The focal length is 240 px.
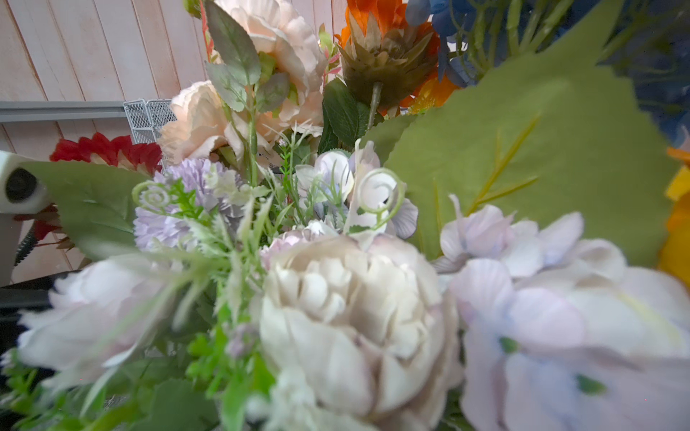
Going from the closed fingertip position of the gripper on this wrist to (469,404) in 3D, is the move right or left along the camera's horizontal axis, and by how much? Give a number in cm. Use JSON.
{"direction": "right", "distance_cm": 2.4}

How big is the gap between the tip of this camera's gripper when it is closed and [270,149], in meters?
0.120

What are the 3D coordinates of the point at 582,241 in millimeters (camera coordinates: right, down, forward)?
(68, 7, 65)

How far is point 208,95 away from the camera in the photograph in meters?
0.147

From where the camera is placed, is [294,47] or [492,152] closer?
[492,152]

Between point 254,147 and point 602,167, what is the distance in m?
0.155

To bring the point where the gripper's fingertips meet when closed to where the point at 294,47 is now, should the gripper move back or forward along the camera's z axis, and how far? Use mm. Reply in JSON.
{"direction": "forward", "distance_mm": 44}

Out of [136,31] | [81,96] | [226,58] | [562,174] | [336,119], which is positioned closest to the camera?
[562,174]

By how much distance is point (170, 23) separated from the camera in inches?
23.14

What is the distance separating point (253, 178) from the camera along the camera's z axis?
14.5 centimetres

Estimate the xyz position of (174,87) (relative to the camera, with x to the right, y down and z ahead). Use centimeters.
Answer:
(-39.4, -29.4, 60.7)

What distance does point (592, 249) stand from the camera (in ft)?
0.204

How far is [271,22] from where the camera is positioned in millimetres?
136

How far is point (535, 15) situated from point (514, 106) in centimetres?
4.3

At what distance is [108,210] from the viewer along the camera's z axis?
122mm

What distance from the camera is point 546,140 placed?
86 millimetres

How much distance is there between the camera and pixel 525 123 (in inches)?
3.48

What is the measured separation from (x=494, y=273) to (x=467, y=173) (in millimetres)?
43

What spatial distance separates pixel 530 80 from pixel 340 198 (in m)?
0.082

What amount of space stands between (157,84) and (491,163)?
734 millimetres

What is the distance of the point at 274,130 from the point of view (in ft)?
0.524

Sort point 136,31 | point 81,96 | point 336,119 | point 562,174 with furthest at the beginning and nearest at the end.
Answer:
point 136,31 > point 81,96 > point 336,119 > point 562,174

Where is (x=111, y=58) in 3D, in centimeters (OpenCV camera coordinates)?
(-46.7, -30.5, 51.1)

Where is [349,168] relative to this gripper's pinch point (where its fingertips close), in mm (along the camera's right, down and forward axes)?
(3, -69, 15)

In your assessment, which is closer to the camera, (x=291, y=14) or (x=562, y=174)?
(x=562, y=174)

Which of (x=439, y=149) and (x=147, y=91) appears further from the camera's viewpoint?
(x=147, y=91)

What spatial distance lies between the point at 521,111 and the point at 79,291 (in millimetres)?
150
